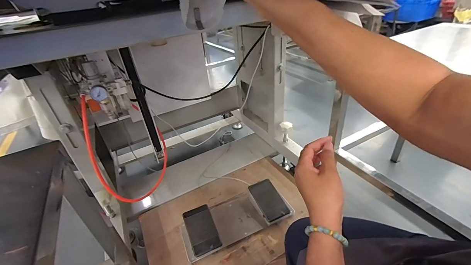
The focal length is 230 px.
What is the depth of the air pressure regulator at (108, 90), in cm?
65.7
